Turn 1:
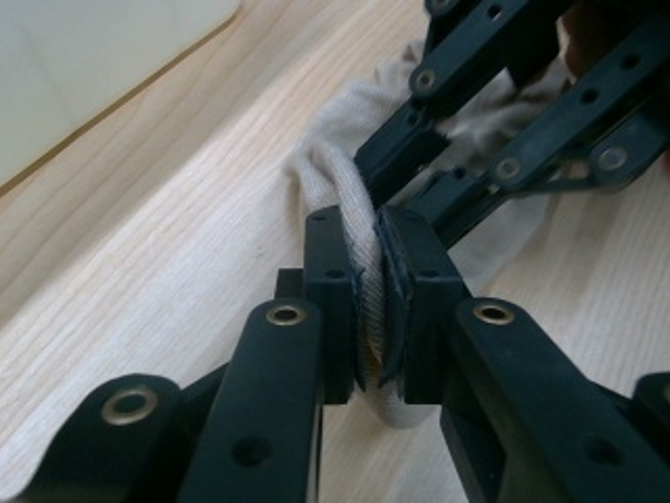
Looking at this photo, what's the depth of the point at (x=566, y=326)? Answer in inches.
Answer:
5.7
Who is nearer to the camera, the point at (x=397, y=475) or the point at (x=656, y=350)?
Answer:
point at (x=397, y=475)
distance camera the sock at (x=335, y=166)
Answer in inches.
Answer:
5.3
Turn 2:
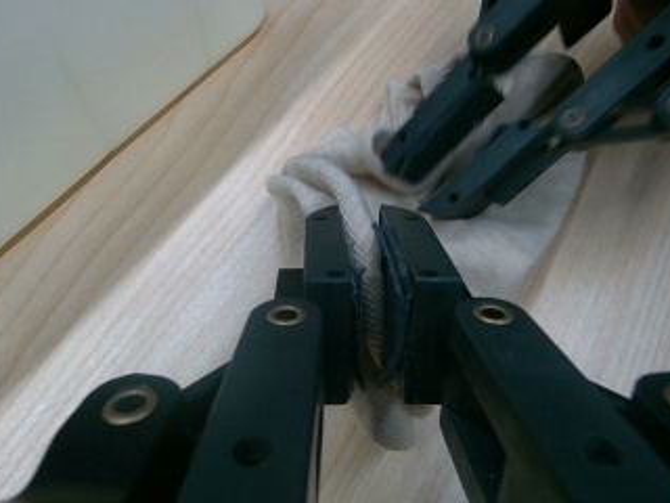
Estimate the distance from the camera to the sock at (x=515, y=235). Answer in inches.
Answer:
5.9
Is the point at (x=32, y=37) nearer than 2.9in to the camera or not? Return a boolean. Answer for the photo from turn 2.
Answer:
False
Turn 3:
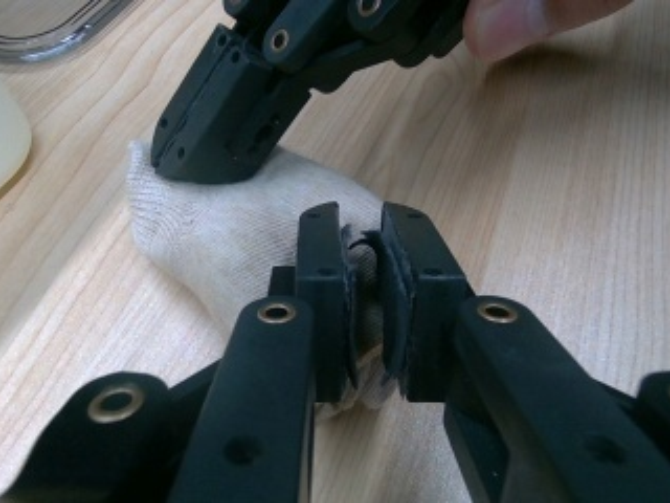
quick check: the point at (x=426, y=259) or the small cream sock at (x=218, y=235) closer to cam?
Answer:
point at (x=426, y=259)
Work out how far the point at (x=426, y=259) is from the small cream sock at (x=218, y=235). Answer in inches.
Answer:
1.9
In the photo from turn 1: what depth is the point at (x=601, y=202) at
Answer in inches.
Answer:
6.8
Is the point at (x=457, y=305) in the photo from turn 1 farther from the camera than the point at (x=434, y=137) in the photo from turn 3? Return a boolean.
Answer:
False
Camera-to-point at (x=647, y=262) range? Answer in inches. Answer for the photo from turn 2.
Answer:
6.1
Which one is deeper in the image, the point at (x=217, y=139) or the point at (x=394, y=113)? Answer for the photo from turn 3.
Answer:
point at (x=394, y=113)
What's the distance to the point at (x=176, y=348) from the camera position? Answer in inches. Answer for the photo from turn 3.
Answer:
4.8
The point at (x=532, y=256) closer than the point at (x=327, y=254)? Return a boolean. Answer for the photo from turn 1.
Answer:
False
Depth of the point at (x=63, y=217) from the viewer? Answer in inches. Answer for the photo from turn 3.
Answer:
5.9
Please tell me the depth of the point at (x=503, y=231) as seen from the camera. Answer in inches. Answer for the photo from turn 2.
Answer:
5.8
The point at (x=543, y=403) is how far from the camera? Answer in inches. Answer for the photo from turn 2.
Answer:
2.0
